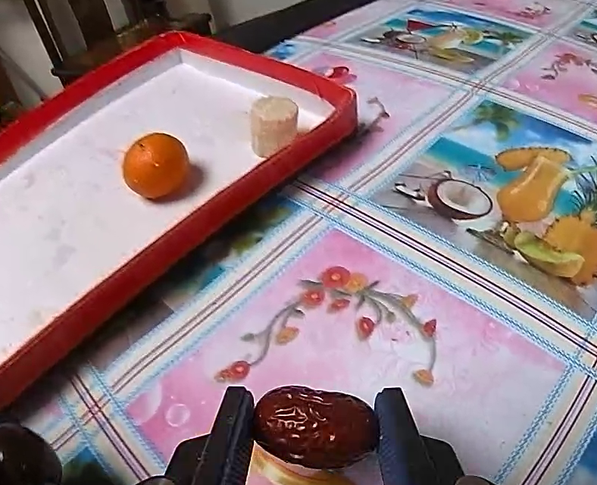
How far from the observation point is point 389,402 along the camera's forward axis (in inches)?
4.26

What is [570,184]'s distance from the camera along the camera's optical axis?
0.720 feet

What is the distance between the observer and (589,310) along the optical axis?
0.549ft

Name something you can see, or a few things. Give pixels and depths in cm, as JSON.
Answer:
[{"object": "printed fruit tablecloth", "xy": [526, 290], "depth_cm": 18.0}]

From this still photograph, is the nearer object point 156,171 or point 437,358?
point 437,358

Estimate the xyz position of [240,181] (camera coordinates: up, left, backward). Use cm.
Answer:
(2.8, 2.7, -21.3)

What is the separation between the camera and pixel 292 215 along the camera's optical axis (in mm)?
235

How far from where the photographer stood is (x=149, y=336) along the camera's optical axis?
19.6 centimetres

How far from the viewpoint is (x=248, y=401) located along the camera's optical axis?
114 millimetres

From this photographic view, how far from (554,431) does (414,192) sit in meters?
0.136

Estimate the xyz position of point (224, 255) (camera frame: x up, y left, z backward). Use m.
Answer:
(-0.006, 0.036, -0.223)

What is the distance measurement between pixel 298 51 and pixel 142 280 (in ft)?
0.879

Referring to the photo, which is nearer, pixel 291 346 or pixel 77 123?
pixel 291 346

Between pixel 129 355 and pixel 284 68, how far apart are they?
0.198 m

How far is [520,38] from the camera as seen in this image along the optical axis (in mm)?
354

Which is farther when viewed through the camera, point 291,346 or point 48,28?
point 48,28

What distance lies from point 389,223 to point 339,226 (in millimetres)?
24

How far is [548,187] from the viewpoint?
0.220 meters
